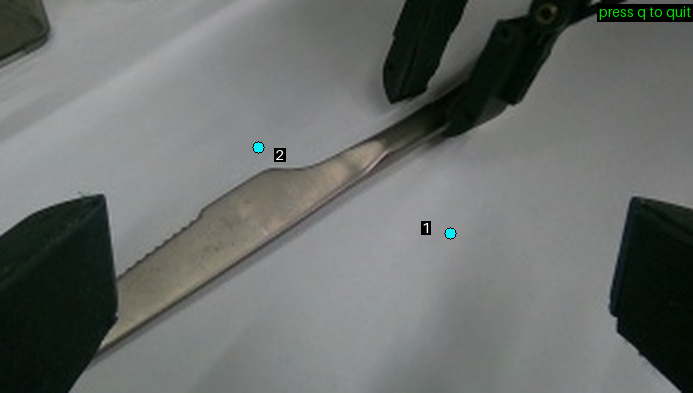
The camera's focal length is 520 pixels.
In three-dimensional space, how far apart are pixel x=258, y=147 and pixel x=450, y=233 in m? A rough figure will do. About 0.07 m apart.
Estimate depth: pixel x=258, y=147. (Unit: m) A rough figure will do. About 0.17 m from the camera.
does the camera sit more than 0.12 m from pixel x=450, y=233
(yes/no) yes
